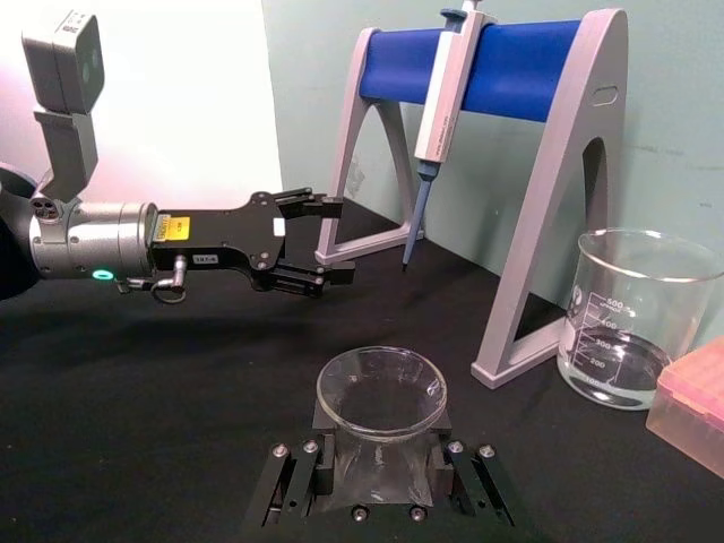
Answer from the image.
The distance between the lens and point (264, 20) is 0.928 m.
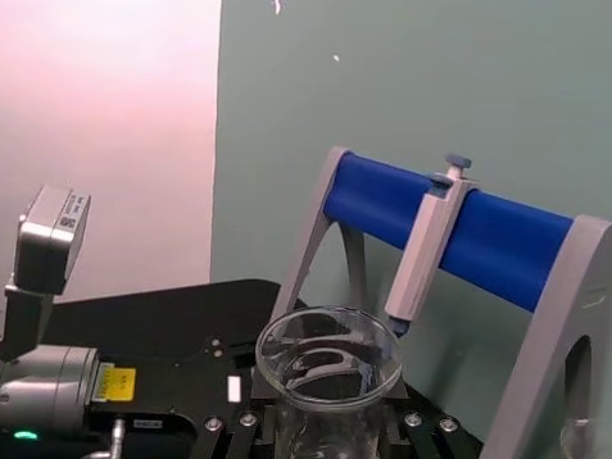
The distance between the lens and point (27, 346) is 0.279 m.
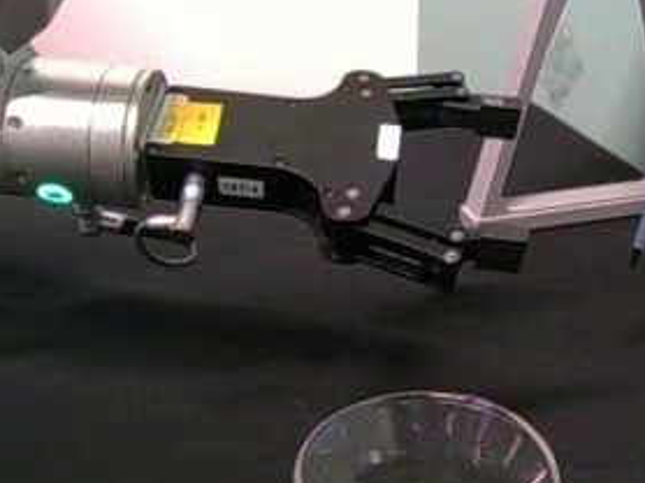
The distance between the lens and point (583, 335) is 0.463 m.
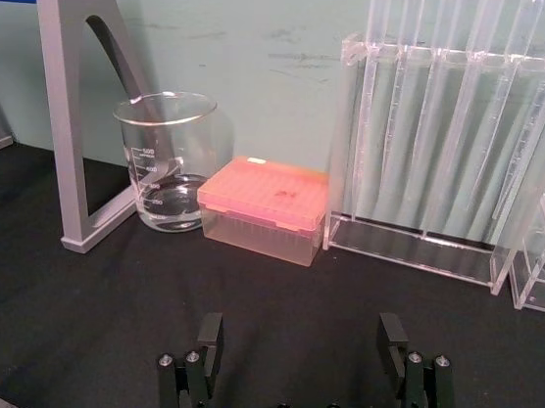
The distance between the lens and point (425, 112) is 0.327 m.
